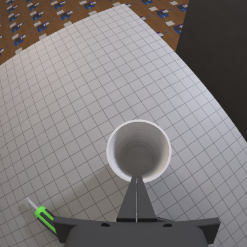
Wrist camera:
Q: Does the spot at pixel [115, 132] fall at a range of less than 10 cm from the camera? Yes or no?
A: no
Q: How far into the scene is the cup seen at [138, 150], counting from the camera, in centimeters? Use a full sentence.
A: The distance between the lens and the cup seen at [138, 150] is 33 cm.
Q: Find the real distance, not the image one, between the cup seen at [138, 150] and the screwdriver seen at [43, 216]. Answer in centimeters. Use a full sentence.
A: A straight line from the cup seen at [138, 150] to the screwdriver seen at [43, 216] would be 21 cm long.
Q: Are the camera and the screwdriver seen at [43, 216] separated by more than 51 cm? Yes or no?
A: no
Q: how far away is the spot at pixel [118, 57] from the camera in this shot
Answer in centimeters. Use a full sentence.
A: The spot at pixel [118, 57] sits 41 cm from the camera.
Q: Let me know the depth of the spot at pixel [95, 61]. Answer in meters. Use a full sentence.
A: The spot at pixel [95, 61] lies at roughly 0.41 m from the camera.
